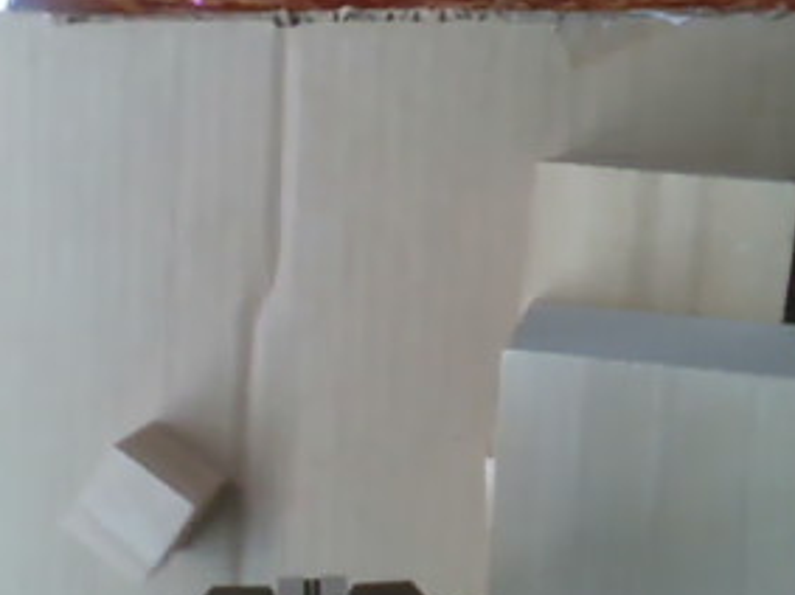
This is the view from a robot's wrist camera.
Would a 2 in slot accommodate the plain pale wooden cube seen at x=153, y=484 widthwise? Write 1 for yes and 0 for no.
1
What's the length of the vector from the block seen at x=658, y=447 to the plain pale wooden cube seen at x=153, y=484?
6.6 in
What's the camera's distance to the block seen at x=658, y=447?
9.4 in
